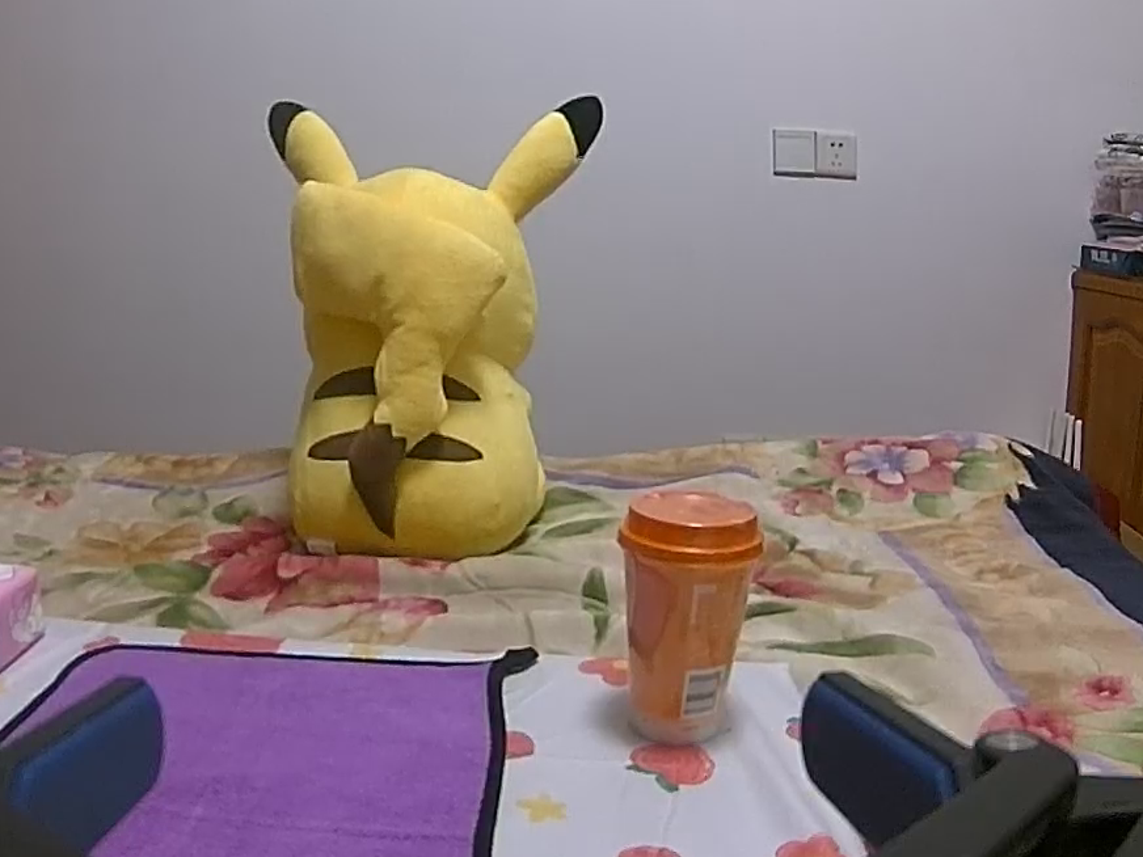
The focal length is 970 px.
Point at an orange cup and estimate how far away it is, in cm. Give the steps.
Position in the image: (687, 620)
Opposite edges: (691, 489), (691, 744)
Apparent size = 744 - 489 = 255 px
Actual size ≈ 14.8 cm
Distance = focal length · actual size / apparent size = 970 · 14.8 / 255 = 56.3 cm
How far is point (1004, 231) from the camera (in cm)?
172.5
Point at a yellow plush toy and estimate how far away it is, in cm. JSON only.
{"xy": [412, 371], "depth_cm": 81.5}
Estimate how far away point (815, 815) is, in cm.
45.7
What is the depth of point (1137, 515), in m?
1.50
